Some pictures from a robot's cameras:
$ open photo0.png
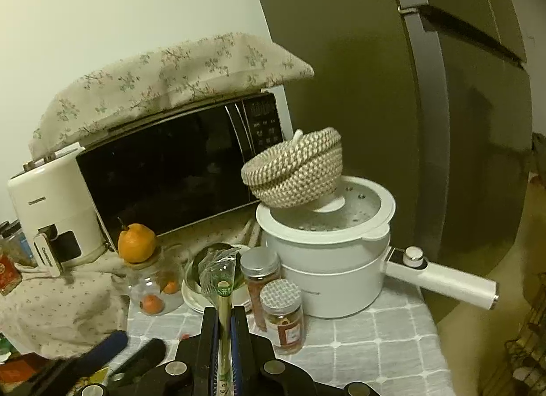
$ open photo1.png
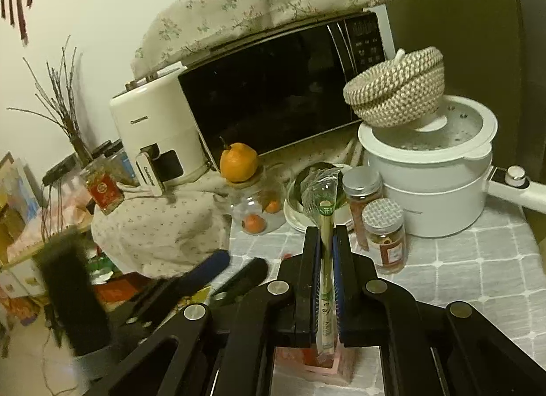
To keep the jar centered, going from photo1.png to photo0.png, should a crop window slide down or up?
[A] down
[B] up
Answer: A
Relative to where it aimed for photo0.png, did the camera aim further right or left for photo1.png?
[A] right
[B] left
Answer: B
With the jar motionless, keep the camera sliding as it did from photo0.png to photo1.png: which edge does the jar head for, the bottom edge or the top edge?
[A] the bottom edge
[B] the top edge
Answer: B
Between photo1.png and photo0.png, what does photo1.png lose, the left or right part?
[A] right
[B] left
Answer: A
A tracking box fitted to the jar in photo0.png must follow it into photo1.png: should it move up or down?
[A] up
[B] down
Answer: A
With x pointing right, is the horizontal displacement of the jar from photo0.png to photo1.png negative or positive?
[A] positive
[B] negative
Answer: A
